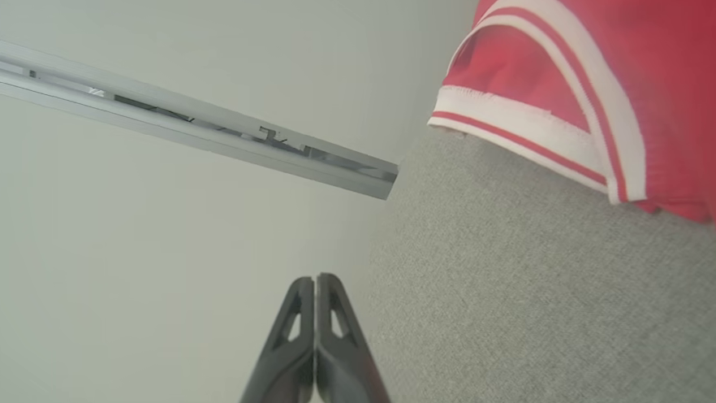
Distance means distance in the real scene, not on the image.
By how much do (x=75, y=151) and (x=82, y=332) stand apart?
1.296ft

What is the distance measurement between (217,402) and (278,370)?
0.977 meters

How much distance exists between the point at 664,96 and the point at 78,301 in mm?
918

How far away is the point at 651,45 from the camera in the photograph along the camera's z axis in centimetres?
14.3

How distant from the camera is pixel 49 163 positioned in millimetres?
637

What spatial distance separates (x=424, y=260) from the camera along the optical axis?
315 millimetres

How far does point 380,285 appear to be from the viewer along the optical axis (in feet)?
1.228

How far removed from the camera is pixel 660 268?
0.527 ft

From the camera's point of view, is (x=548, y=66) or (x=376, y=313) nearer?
(x=548, y=66)

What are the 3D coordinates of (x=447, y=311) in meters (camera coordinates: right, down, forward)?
(0.059, 0.073, 0.266)

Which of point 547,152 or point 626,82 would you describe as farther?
point 547,152

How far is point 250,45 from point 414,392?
0.558 metres

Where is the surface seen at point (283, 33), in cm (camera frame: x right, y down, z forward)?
(-11.6, -25.4, 63.3)

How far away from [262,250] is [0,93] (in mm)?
497

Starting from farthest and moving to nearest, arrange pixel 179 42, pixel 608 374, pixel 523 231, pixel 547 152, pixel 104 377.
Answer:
pixel 104 377 → pixel 179 42 → pixel 523 231 → pixel 547 152 → pixel 608 374

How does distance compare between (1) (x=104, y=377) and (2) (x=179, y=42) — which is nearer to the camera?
(2) (x=179, y=42)

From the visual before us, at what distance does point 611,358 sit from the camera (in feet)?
0.542

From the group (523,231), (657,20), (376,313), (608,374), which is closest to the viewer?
(657,20)

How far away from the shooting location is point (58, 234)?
26.73 inches

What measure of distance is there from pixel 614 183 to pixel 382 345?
221 millimetres

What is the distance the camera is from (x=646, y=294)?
162mm

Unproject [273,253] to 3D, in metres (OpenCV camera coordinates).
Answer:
(-0.167, 0.099, 0.764)

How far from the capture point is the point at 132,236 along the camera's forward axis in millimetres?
704
